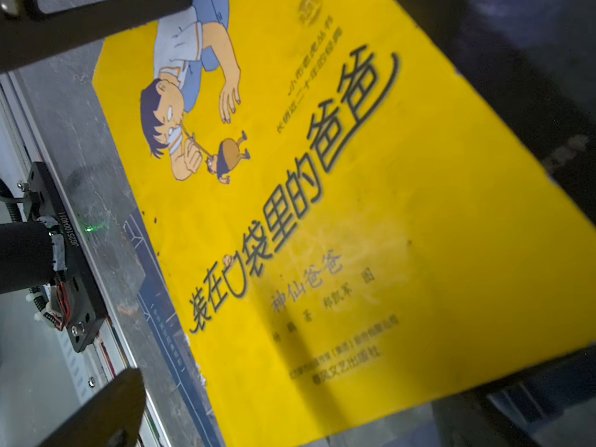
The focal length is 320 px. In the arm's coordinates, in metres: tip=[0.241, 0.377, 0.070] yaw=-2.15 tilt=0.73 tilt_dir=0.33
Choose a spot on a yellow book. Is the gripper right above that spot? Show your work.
Yellow book: at (382, 259)
Where the gripper would land: (313, 365)
Offset right in the image ≈ 0.024 m
Offset up in the image ≈ 0.037 m
Image right, in the arm's axes = (cos(yaw), sin(yaw)) = (cos(-2.15), sin(-2.15)) = (-0.547, -0.837)
Image up, in the arm's axes = (-sin(yaw), cos(yaw)) = (0.837, -0.547)
Move = offset right * image right + offset up * image up = 0.024 * (-0.547, -0.837) + 0.037 * (0.837, -0.547) = (0.018, -0.040) m
New position = tip + move = (0.241, 0.377) + (0.018, -0.040) = (0.259, 0.337) m
Length of the move = sqrt(0.018^2 + (-0.040)^2) = 0.044 m
Lined up (within 0.02 m)? 0.044 >= 0.02, so no
